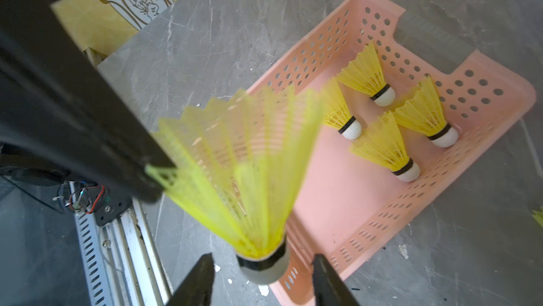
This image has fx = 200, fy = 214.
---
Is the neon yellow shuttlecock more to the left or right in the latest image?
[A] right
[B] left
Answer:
A
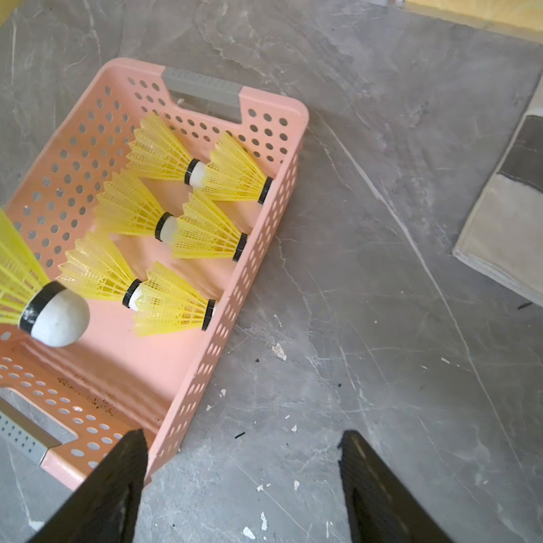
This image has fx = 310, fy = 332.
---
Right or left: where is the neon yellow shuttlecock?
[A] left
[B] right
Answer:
A
